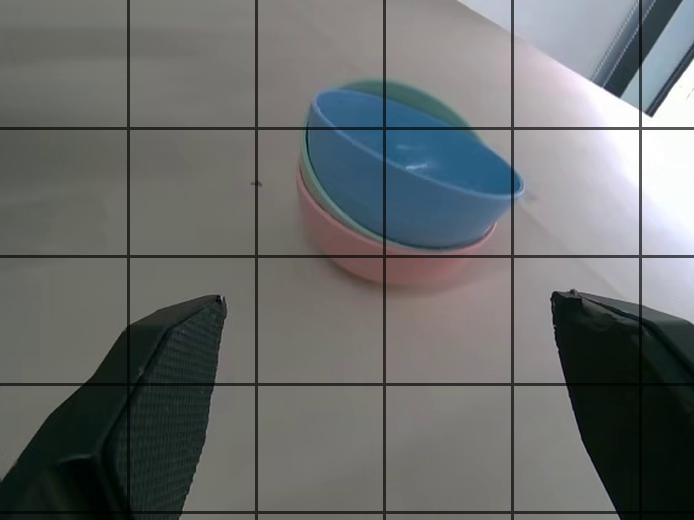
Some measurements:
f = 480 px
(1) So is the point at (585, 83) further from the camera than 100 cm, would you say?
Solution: No.
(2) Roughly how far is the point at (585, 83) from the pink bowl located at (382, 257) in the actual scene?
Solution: 67.6 cm.
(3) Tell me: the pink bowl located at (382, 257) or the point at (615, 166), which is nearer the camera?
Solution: The pink bowl located at (382, 257).
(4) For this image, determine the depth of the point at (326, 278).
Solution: 29.8 cm.
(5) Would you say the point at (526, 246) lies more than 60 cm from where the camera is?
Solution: No.
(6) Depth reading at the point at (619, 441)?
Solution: 7.6 cm.
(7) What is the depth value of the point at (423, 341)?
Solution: 28.1 cm.
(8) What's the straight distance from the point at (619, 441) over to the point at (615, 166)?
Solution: 53.8 cm.
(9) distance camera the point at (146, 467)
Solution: 6.4 cm.
